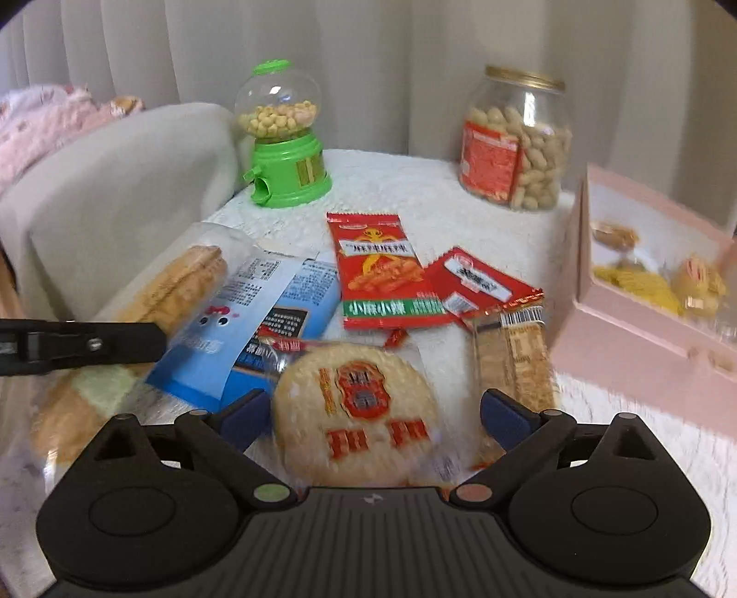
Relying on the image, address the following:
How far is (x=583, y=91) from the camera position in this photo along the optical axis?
253mm

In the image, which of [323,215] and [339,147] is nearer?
[323,215]

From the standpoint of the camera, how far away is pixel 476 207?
32.8cm

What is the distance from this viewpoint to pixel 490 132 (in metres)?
0.29

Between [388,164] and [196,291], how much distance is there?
30.2 centimetres

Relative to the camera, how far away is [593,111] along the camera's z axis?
0.26 meters

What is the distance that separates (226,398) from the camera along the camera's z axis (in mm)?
167

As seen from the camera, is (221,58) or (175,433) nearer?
(175,433)

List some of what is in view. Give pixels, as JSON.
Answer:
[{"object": "round rice cracker", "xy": [357, 414]}, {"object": "pink box", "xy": [645, 322]}]

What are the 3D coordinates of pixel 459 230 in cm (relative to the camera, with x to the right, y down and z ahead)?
(7.3, -7.1, 29.2)

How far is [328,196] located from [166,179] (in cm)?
17.5

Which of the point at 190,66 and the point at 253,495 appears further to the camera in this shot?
the point at 190,66

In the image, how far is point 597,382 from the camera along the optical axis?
183mm

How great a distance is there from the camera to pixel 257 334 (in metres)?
0.20

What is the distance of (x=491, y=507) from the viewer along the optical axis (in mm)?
53

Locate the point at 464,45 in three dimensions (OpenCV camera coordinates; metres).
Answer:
(0.093, -0.279, 0.273)

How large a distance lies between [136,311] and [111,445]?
0.12 m

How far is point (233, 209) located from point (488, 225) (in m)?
0.26
